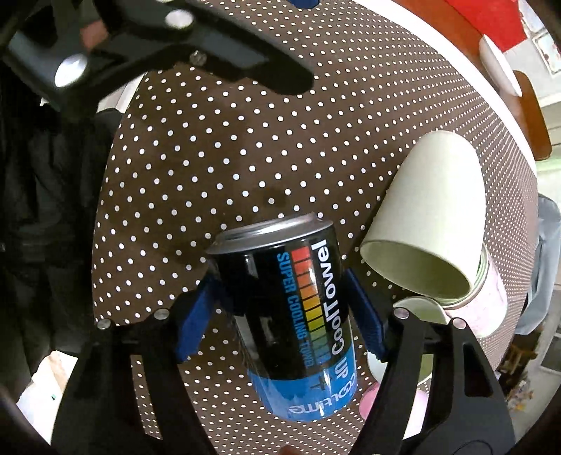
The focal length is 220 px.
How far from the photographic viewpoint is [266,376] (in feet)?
0.273

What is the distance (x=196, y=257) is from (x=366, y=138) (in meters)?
0.149

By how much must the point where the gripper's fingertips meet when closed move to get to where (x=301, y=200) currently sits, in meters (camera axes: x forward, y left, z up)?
(0.012, -0.012, 0.047)

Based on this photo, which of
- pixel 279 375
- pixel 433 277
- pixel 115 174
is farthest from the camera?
pixel 433 277

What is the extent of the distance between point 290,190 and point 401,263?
0.105 meters

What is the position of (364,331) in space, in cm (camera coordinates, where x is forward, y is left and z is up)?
(7.8, -3.6, -4.9)

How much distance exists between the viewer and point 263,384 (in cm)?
8.5

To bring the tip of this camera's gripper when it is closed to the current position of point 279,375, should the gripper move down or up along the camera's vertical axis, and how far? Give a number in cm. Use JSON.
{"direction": "down", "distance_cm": 3.7}

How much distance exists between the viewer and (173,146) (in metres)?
0.126

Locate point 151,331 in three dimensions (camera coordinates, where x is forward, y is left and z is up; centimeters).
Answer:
(6.1, 4.8, -4.3)

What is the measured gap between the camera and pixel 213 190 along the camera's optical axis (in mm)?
132

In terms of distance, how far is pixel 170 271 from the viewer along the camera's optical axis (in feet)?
0.415

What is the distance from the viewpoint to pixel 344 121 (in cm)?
14.8

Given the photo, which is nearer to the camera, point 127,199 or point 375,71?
point 127,199

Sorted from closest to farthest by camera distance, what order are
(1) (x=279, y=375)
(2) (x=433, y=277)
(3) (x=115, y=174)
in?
(1) (x=279, y=375)
(3) (x=115, y=174)
(2) (x=433, y=277)

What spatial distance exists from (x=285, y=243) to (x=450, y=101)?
10.78 inches

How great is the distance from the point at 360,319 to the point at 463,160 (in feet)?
0.381

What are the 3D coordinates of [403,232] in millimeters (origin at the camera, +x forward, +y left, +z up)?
(102, -65, -8)

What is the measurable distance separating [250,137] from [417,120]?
0.519 ft

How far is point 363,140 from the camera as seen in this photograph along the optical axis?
0.150m

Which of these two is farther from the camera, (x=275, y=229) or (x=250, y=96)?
(x=250, y=96)

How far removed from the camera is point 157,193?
124 mm

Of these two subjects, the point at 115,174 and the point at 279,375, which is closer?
the point at 279,375

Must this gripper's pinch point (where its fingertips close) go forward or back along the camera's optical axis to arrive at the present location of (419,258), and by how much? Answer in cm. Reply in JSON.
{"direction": "forward", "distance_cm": 2.1}

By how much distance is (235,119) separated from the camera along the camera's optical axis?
0.133 m

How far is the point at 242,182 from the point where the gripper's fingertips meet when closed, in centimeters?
6.4

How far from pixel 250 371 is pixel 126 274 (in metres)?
0.105
